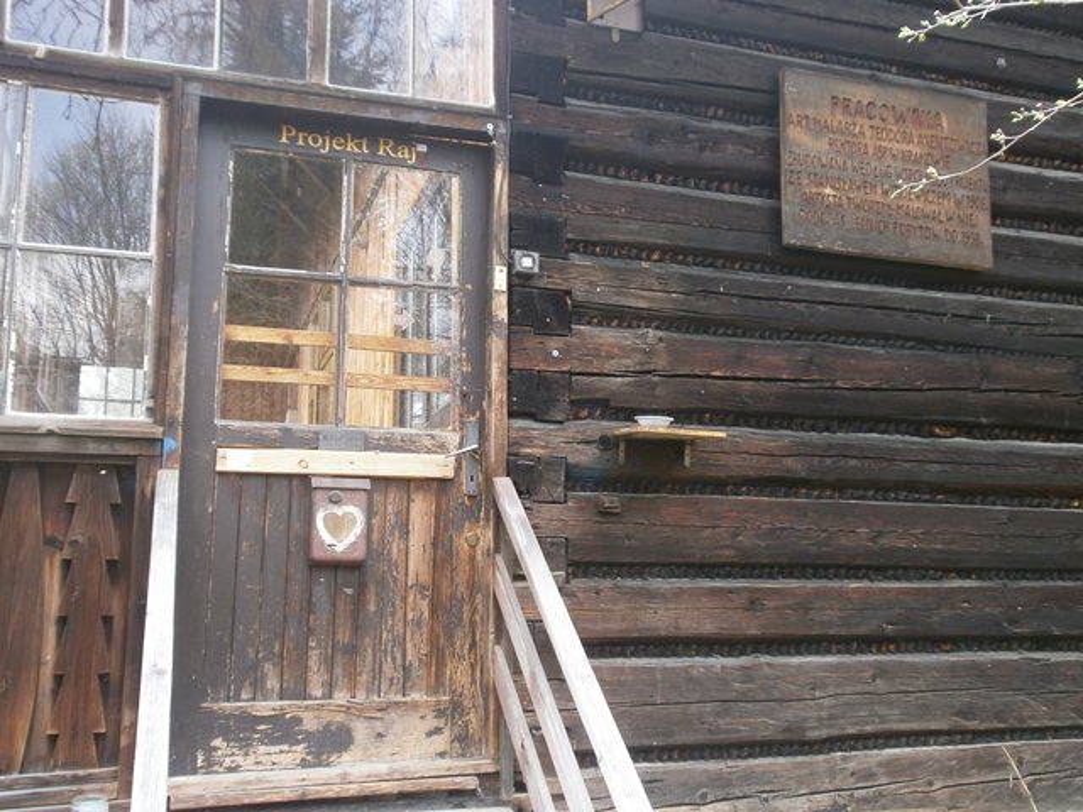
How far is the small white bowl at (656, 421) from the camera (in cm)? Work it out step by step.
Edges: (634, 421), (673, 421)
Actual size ≈ 12.5 cm
Size in the image = 673 - 634 = 39 px
Focal length ≈ 1000 px
Distance from the camera = focal length × actual size / size in the image = 1000 × 12.5 / 39 = 320.5 cm
